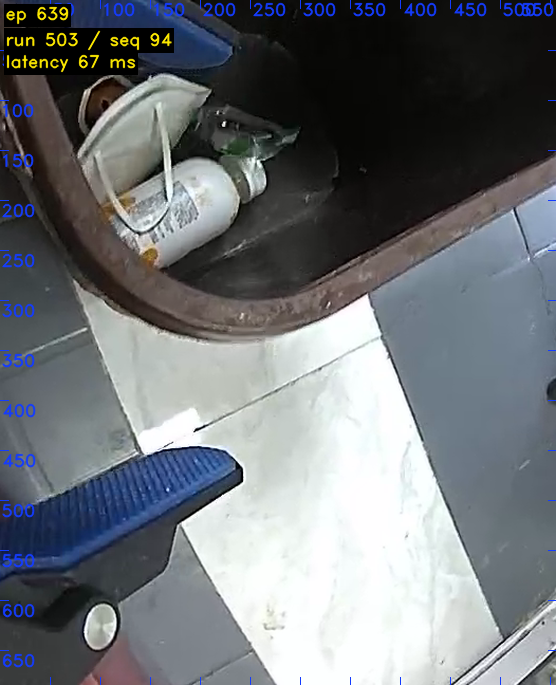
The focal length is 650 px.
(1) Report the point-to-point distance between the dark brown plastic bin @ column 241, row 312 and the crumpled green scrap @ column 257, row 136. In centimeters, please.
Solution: Close to 32.3 centimeters.
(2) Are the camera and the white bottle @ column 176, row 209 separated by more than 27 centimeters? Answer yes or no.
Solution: yes
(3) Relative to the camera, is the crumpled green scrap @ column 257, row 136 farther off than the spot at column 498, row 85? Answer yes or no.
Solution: yes
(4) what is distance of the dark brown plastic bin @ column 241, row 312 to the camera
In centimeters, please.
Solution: Maybe 20.8 centimeters.
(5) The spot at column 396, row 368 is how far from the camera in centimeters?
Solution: The camera is 84.9 centimeters from the spot at column 396, row 368.
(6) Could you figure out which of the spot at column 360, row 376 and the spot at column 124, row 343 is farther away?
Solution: Probably the spot at column 360, row 376.
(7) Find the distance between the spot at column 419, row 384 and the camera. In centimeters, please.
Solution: About 86.5 centimeters from the camera.
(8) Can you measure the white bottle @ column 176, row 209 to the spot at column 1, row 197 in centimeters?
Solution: 32.4 centimeters
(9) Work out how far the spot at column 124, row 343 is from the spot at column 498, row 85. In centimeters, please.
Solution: Approximately 49.1 centimeters.
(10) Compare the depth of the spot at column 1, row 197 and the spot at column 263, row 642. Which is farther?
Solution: Farther: the spot at column 263, row 642
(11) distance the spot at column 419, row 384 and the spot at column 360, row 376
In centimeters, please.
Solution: roughly 9.5 centimeters
